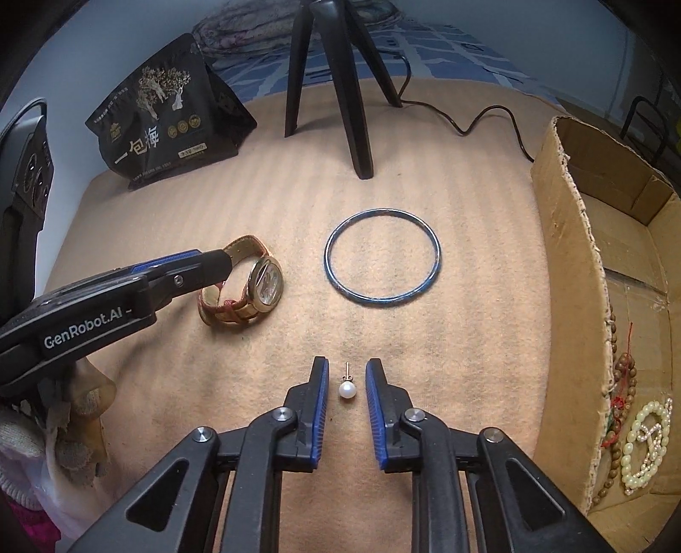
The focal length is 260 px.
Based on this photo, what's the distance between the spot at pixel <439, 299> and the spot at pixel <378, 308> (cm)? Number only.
3.5

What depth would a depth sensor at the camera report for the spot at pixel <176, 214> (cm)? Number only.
22.1

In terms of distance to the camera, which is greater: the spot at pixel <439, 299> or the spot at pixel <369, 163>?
spot at pixel <369, 163>

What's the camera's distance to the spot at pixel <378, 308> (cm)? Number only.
14.2

